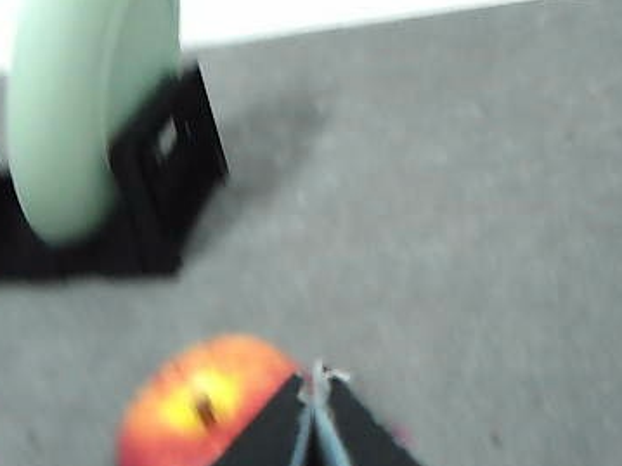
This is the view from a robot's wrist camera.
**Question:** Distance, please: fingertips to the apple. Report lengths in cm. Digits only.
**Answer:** 12.6

